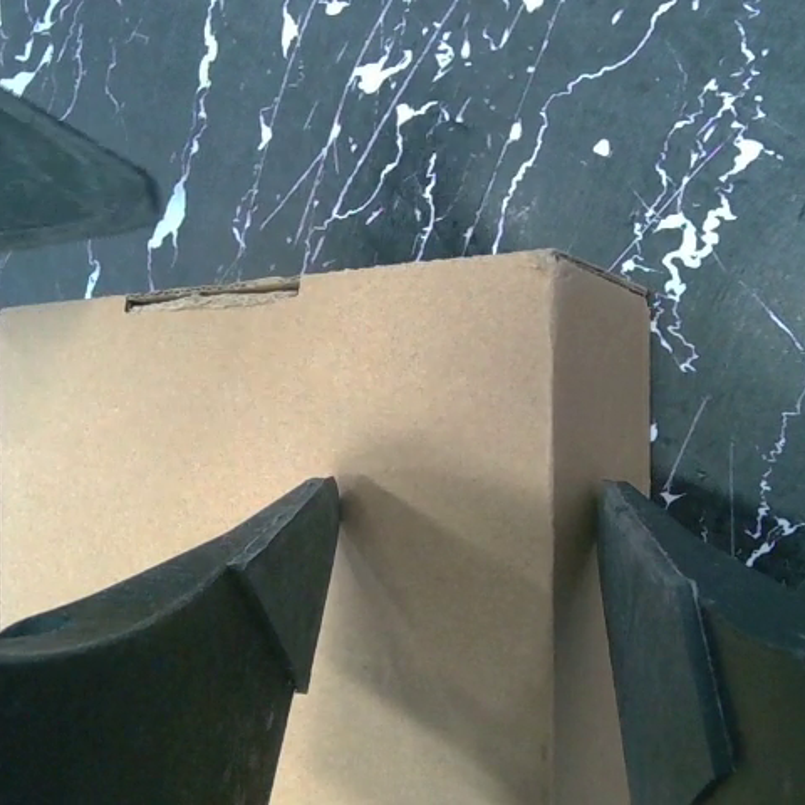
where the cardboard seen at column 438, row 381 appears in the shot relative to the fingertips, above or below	above
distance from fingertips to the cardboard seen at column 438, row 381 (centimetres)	2.5
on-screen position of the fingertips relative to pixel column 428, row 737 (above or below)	above
